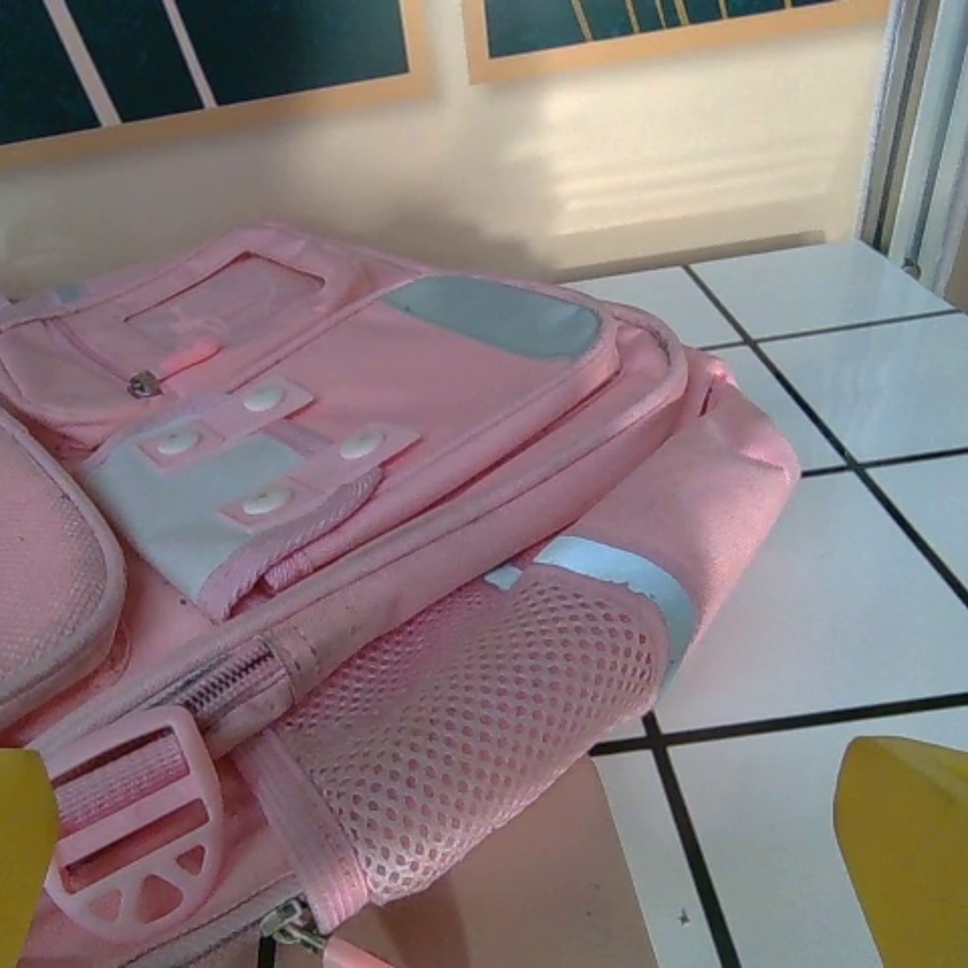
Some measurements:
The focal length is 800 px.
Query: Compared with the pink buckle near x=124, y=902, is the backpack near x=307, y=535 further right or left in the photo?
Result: right
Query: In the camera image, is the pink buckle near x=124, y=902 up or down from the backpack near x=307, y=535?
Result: down
